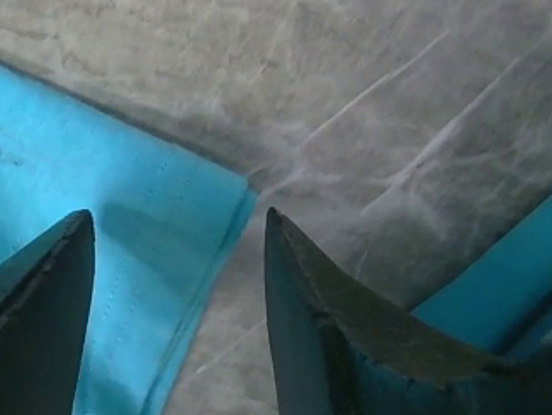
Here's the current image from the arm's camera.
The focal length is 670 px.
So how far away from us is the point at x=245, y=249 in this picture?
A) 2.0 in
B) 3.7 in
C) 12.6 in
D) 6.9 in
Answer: D
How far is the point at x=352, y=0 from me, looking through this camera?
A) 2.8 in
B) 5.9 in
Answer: B
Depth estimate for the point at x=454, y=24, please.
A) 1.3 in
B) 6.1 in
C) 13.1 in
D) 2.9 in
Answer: B
